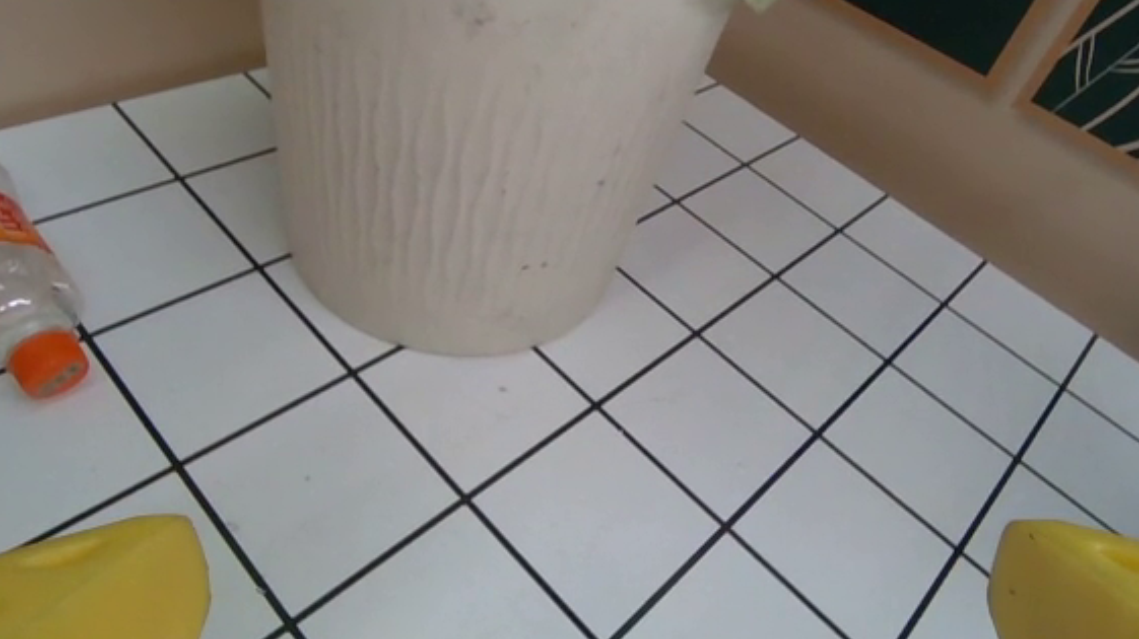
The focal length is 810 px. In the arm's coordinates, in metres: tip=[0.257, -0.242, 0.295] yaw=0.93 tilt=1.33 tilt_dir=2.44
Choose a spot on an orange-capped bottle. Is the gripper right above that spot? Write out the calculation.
Orange-capped bottle: pixel (13, 293)
Spot straight below the gripper: below the picture
Gap right in the picture ≈ -0.235 m
Gap up in the picture ≈ 0.238 m
Picture right, in the arm's axes = (cos(yaw), sin(yaw)) = (cos(0.93), sin(0.93)) = (0.598, 0.802)
Picture up, in the arm's axes = (-sin(yaw), cos(yaw)) = (-0.802, 0.598)
Move = gap right × picture right + gap up × picture up = -0.235 × (0.598, 0.802) + 0.238 × (-0.802, 0.598) = (-0.331, -0.046) m
Goal = tip + move = (0.257, -0.242) + (-0.331, -0.046) = (-0.074, -0.288) m
Distance to move = √((-0.331)² + (-0.046)²) = 0.334 m
Lined up (within 0.02 m)? 0.334 ≥ 0.02, so no
